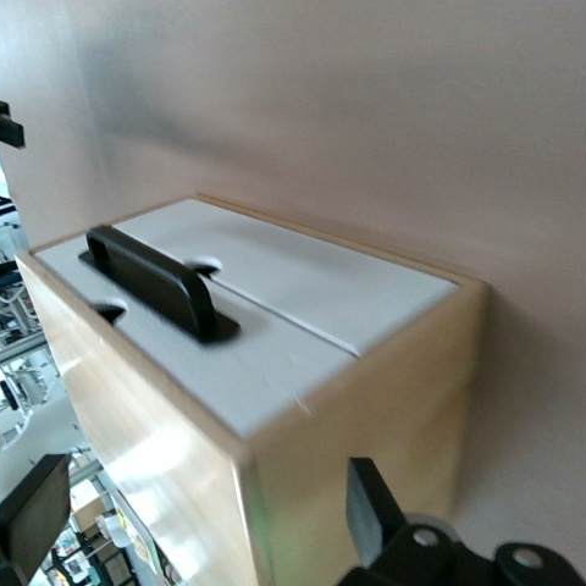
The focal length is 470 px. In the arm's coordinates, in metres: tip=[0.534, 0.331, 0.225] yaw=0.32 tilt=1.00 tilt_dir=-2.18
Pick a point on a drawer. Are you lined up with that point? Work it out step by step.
Drawer: at (265, 380)
Where the gripper would land, going straight down: (514, 251)
Error right in the picture ≈ -0.042 m
Error up in the picture ≈ -0.035 m
Picture right, in the arm's axes = (cos(yaw), sin(yaw)) = (cos(0.32), sin(0.32)) = (0.949, 0.315)
Picture up, in the arm's axes = (-sin(yaw), cos(yaw)) = (-0.315, 0.949)
Move = error right · picture right + error up · picture up = -0.042 · (0.949, 0.315) + (-0.035) · (-0.315, 0.949) = (-0.029, -0.046) m
Goal = tip + move = (0.534, 0.331) + (-0.029, -0.046) = (0.505, 0.285) m
Length of the move = √((-0.029)² + (-0.046)²) = 0.054 m
Lined up (within 0.02 m)? 0.054 ≥ 0.02, so no
